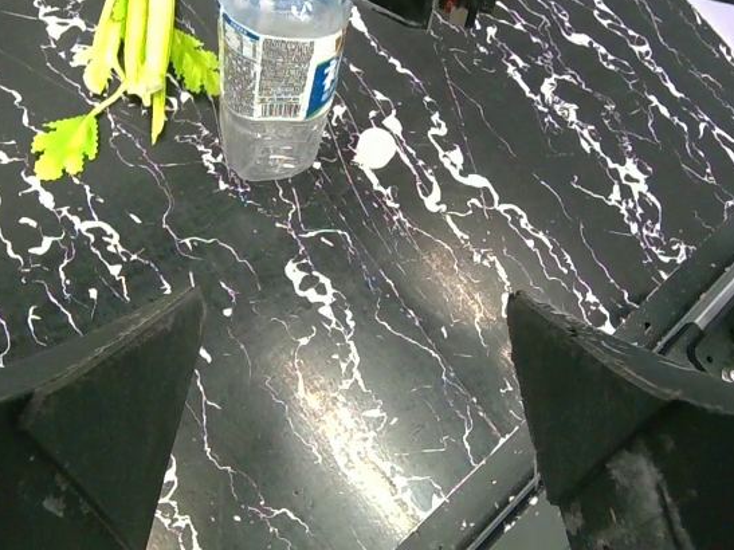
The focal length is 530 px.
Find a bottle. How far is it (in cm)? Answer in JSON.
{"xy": [283, 26], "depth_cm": 23.8}
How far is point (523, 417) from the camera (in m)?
0.400
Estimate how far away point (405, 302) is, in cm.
40.7
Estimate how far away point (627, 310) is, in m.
0.453
